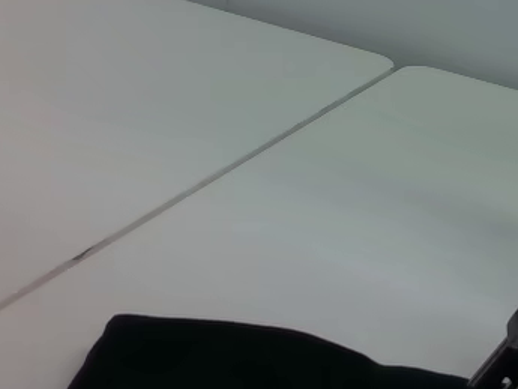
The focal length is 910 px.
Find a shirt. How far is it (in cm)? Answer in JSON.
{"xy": [219, 386], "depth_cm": 39.6}
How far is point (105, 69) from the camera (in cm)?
75.7
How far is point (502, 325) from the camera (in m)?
0.486
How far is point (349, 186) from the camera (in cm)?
62.0
